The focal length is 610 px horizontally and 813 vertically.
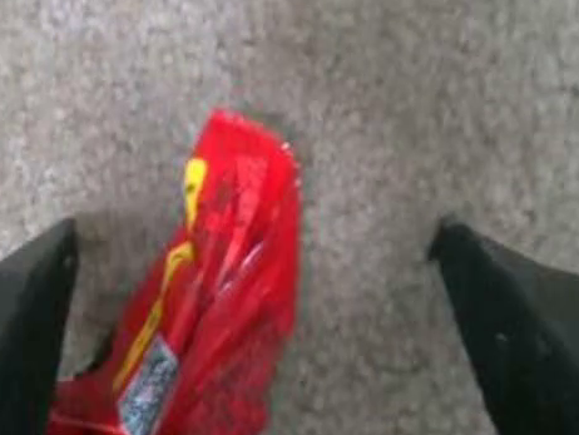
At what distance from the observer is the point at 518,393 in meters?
0.103

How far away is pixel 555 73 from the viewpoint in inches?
5.60

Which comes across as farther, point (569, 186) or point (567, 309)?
point (569, 186)

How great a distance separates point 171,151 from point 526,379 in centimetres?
7.8

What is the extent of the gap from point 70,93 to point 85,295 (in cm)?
3.4

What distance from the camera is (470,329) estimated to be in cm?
11.8

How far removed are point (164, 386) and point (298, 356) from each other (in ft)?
0.104

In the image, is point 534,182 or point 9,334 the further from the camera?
point 534,182

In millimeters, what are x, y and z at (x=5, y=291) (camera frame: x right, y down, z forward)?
(-46, 9, 93)

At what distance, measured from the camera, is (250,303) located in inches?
4.82

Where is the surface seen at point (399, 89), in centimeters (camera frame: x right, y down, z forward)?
(2.3, -2.1, 14.0)

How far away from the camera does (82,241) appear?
0.131 m

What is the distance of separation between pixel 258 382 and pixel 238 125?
4.1cm

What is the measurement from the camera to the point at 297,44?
13.9 cm

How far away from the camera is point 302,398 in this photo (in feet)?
0.433

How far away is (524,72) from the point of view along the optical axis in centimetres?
14.2

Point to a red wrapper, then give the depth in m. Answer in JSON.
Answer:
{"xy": [204, 377], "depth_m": 0.120}

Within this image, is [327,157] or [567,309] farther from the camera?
[327,157]
